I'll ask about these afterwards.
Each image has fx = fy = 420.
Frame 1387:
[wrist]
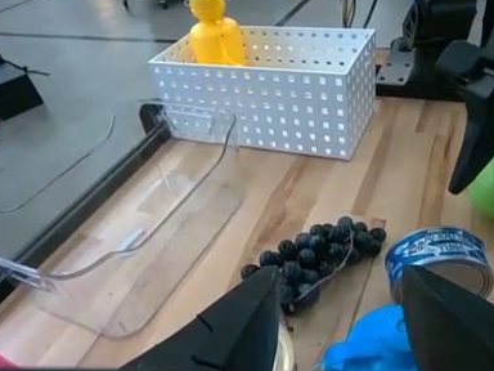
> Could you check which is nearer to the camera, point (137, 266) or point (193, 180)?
point (137, 266)
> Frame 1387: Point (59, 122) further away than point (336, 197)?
yes
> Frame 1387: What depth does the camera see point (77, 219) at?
0.545 metres
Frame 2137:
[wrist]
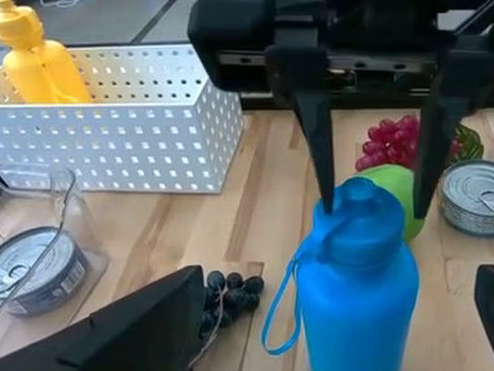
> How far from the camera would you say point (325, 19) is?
0.210 metres
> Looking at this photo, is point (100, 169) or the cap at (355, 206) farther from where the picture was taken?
point (100, 169)
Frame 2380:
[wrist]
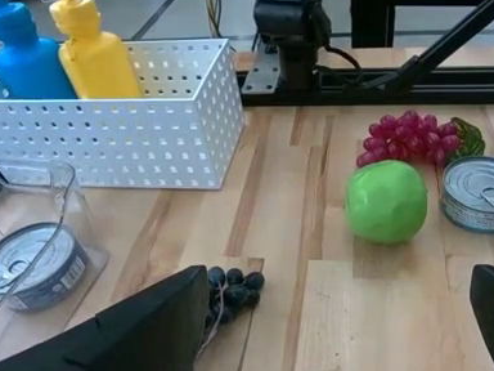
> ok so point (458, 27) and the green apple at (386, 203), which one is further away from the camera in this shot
point (458, 27)
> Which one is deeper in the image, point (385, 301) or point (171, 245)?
point (171, 245)
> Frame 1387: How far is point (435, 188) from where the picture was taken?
0.472 metres
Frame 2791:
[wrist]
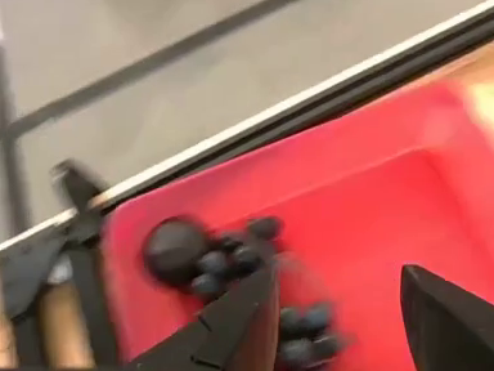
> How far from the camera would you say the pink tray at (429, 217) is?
0.297 metres
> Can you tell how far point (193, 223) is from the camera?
0.296 metres
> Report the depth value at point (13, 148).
1.725 metres
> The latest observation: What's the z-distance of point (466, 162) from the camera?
0.281 metres
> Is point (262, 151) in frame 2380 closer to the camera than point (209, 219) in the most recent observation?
no
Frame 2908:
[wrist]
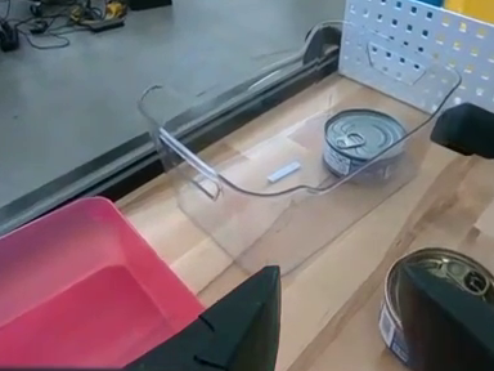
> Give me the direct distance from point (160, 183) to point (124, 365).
0.184 metres
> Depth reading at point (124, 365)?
0.296 metres
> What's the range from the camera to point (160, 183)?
0.429 metres
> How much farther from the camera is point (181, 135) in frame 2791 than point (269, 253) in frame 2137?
1.106 metres
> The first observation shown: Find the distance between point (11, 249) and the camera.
0.506 metres
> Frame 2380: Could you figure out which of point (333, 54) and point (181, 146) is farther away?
point (333, 54)
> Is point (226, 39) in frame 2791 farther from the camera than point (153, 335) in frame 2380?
yes
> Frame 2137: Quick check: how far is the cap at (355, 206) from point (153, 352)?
0.139 metres
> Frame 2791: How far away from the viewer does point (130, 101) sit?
1.674 metres
